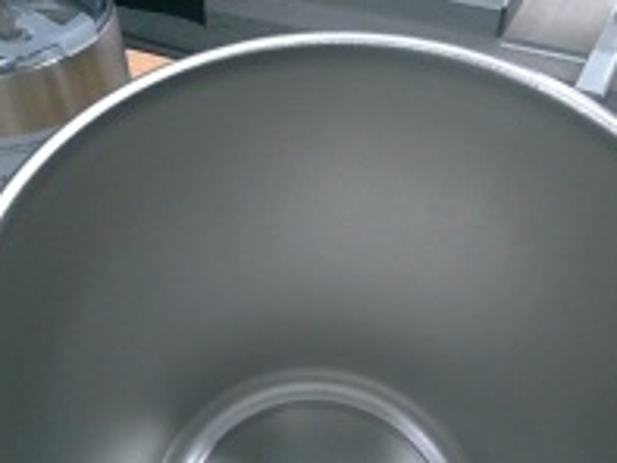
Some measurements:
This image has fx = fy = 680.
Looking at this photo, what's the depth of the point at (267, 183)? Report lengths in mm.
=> 95 mm
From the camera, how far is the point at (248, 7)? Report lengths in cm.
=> 200.2 cm
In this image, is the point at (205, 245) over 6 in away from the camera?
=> No
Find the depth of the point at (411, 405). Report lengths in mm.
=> 110 mm
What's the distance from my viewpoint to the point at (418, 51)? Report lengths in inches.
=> 3.4 in
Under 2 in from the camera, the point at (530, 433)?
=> No
